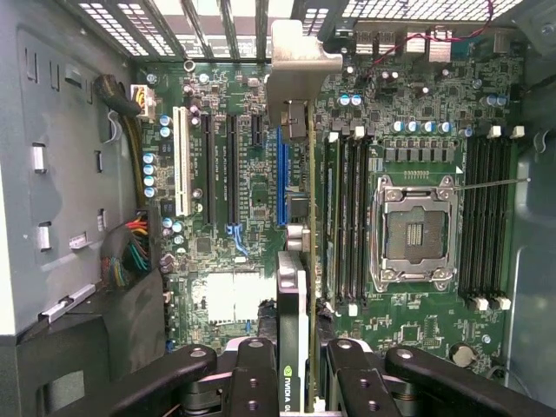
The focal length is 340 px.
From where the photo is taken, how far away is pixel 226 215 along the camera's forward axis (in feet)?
0.949

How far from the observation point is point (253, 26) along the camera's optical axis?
0.212 metres

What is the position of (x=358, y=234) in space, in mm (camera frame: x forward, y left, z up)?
(295, -70, -19)

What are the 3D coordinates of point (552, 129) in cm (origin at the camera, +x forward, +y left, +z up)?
(26.3, -21.4, 6.4)

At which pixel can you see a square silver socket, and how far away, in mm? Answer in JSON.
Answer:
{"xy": [414, 233], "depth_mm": 297}

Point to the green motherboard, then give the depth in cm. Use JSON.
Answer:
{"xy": [235, 296], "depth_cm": 29.5}

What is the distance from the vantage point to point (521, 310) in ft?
0.974

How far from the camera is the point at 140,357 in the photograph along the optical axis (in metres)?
0.223

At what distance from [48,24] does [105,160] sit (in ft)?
0.284

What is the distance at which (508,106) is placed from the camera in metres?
0.291

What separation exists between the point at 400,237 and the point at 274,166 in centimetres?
12.5

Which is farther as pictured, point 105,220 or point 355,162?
point 355,162

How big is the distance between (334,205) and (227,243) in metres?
0.097

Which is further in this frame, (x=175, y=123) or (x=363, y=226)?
(x=363, y=226)

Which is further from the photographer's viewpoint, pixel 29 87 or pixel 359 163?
pixel 359 163

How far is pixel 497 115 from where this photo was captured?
0.291 m

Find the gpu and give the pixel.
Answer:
(294, 287)

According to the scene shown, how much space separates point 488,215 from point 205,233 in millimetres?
246

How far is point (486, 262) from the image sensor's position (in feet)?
0.991

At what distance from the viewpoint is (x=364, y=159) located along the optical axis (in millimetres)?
288
